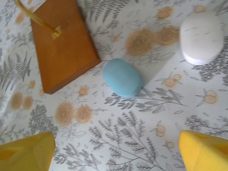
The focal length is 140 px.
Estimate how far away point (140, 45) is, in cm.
21.0
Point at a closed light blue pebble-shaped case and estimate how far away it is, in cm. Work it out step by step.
Location: (122, 77)
Edges: (105, 63), (138, 93)
Apparent size = √((138 - 105)² + (93 - 63)²) = 45 px
Physical size ≈ 6.2 cm
Depth = focal length · physical size / apparent size = 140 · 6.2 / 45 = 19.3 cm
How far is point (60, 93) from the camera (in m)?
0.256
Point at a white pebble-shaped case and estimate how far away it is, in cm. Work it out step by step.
Location: (201, 37)
Edges: (198, 12), (205, 64)
Apparent size = √((205 - 198)² + (64 - 12)²) = 52 px
Physical size ≈ 6.1 cm
Depth = focal length · physical size / apparent size = 140 · 6.1 / 52 = 16.4 cm
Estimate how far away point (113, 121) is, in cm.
20.0
